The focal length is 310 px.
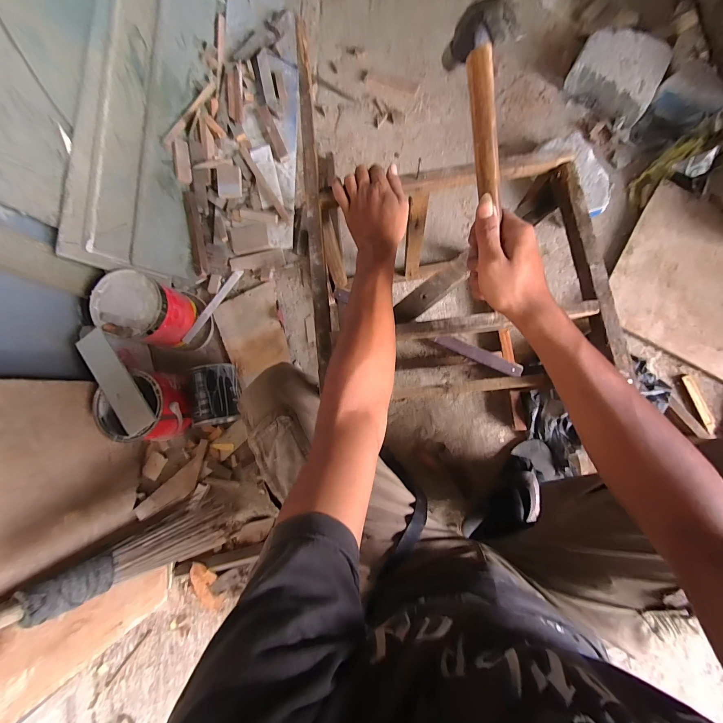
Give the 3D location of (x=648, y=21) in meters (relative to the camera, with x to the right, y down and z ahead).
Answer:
(0.768, -0.909, 0.831)

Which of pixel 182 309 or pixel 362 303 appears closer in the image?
pixel 362 303

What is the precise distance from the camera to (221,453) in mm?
761

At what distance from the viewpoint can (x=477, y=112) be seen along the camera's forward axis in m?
0.28

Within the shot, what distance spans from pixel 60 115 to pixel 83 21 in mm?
232

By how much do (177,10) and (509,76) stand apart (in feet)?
2.93

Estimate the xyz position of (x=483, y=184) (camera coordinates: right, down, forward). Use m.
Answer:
(0.120, -0.174, 0.304)

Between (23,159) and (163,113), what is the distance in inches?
12.88

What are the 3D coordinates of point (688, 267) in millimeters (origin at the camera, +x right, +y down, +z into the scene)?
(754, -217, 717)

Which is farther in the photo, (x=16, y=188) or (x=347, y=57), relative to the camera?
(x=347, y=57)

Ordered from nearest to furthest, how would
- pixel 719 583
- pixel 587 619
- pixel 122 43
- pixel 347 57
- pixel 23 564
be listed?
1. pixel 719 583
2. pixel 587 619
3. pixel 23 564
4. pixel 122 43
5. pixel 347 57

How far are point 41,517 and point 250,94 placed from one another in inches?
43.64

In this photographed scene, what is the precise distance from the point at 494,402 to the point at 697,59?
1.01m

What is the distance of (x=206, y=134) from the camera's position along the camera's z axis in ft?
2.71

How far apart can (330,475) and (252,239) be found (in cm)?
73.7

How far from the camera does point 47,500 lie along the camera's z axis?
0.60m

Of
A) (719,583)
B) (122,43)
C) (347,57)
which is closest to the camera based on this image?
(719,583)

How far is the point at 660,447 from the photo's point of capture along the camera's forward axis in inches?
10.57

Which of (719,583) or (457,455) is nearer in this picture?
(719,583)

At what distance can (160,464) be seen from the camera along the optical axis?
0.78 m

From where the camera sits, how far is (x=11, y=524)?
1.794ft

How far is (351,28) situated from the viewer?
2.904 ft

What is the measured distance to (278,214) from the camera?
80.3cm
